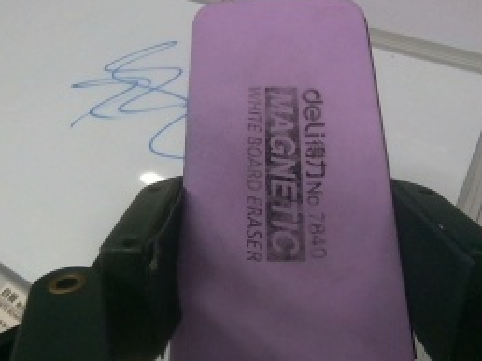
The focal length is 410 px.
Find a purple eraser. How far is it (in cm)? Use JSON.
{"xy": [292, 343], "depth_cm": 8.1}
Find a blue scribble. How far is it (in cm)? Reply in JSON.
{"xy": [141, 96], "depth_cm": 26.6}
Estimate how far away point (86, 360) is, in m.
0.05
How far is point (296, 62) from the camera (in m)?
0.10
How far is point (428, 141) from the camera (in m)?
0.22
